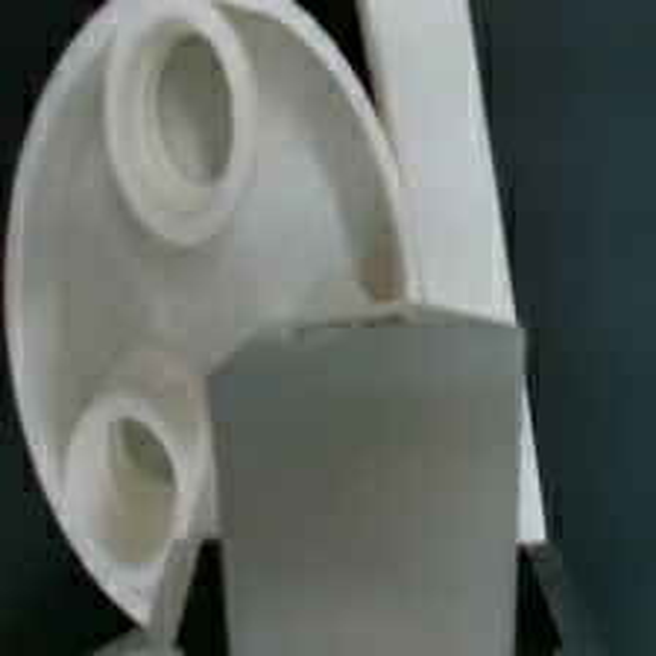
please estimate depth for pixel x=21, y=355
4.6 inches
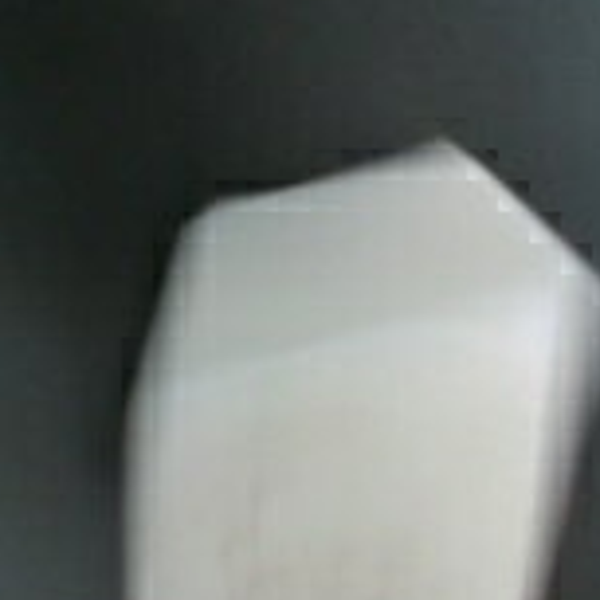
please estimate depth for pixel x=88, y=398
3.5 inches
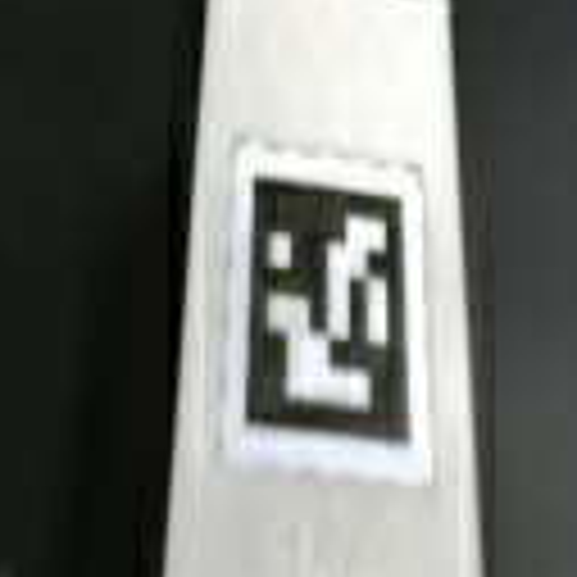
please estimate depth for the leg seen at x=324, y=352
3.4 inches
